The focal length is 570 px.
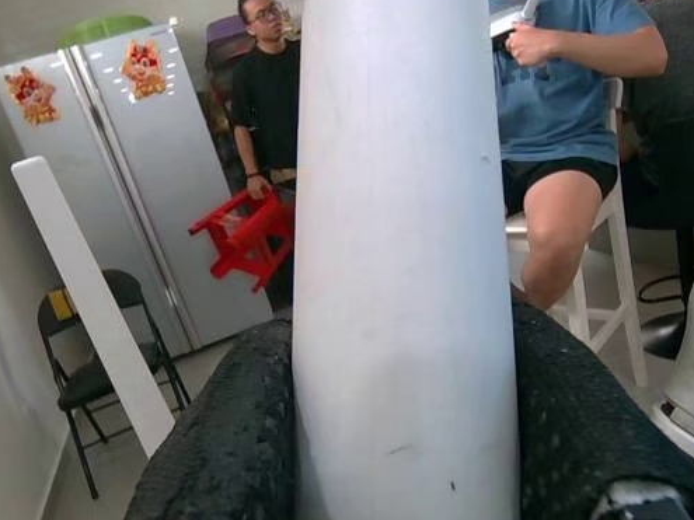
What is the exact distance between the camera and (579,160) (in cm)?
106.7

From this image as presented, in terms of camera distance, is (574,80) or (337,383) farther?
(574,80)

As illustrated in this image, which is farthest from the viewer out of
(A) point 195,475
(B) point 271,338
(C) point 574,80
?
(C) point 574,80

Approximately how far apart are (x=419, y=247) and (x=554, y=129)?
1093 mm

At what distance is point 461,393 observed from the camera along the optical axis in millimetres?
69

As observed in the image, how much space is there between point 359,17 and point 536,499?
67 mm

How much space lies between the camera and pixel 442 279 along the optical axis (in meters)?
0.07

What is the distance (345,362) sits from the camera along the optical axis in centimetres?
7.3

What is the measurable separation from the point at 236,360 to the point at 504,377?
36 mm

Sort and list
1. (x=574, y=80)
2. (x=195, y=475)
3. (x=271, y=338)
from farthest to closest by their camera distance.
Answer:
(x=574, y=80), (x=271, y=338), (x=195, y=475)

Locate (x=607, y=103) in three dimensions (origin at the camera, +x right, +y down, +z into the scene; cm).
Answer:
(48.6, -29.2, 106.9)

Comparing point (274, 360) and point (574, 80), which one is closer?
point (274, 360)

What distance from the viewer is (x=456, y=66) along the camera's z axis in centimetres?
7.9

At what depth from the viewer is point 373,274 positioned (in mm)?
73

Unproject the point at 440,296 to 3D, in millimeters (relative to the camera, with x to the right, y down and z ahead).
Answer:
(12, 5, 72)

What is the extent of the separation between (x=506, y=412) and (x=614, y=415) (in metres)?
0.01

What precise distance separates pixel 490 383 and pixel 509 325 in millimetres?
10

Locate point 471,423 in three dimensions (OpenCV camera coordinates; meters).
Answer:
(0.015, 0.020, 0.069)

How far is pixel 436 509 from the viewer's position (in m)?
0.07

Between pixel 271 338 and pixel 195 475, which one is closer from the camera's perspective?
pixel 195 475

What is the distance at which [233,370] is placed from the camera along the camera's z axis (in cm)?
7.6

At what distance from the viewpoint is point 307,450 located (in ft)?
0.24
